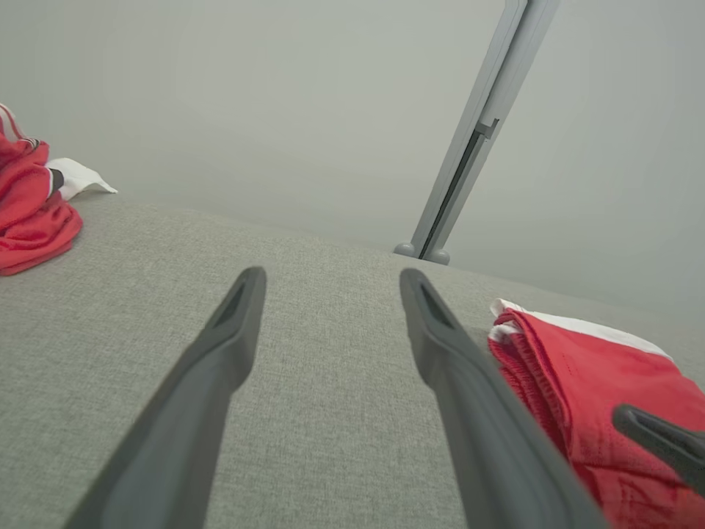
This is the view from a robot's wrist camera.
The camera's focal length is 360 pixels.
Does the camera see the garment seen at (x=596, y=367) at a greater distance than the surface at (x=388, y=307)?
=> no
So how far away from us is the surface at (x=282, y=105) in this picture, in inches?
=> around 23 inches
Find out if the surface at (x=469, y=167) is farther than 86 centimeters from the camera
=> no
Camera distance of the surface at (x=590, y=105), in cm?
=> around 58 centimeters
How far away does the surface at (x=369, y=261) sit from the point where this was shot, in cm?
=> around 37 centimeters
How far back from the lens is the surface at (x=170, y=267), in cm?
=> around 28 centimeters
